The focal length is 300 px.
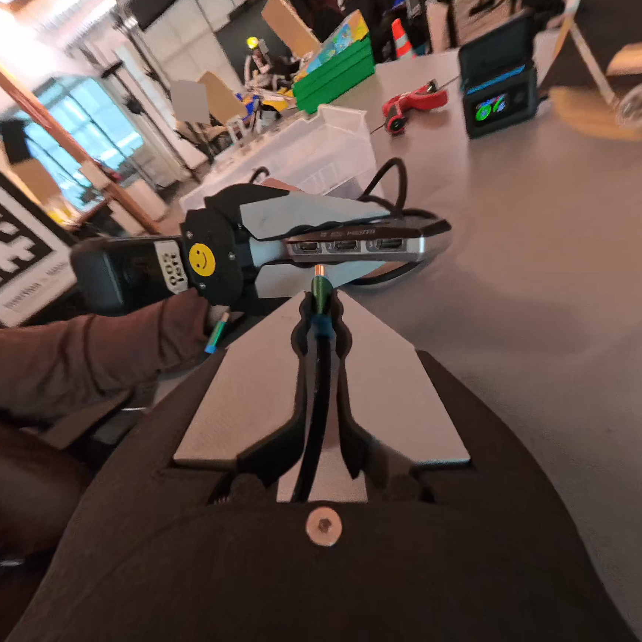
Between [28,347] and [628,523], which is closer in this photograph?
[628,523]

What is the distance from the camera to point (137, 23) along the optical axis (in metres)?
1.210

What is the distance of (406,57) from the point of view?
259.0 centimetres

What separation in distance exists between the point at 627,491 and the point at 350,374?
0.437 feet

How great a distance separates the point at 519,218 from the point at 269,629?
303mm

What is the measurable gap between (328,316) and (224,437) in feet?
0.273

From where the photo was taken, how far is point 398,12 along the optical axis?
3.287 m

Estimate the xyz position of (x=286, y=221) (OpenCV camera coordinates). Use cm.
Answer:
(-2.3, -6.6, 19.8)

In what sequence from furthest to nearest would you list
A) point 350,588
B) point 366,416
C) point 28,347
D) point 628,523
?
point 28,347, point 628,523, point 366,416, point 350,588

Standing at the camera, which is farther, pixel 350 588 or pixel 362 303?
pixel 362 303

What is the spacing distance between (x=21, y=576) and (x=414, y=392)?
16.86 inches

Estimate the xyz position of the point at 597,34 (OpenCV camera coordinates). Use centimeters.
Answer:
(13.9, -14.5, 15.0)

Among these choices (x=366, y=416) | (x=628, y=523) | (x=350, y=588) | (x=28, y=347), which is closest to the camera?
(x=350, y=588)

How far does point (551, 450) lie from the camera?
142mm

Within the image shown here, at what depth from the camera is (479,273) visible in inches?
9.19

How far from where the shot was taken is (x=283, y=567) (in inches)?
1.78

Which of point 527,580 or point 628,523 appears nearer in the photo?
point 527,580

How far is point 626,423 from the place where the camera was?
13.5 cm

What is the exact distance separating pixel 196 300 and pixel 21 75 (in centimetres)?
671.7

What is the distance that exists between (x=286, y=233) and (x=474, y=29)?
5.716 metres

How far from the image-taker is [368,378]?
0.279 feet

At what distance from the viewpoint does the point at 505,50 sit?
1.135ft

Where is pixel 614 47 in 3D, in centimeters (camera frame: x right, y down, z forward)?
(14.2, -13.2, 14.4)
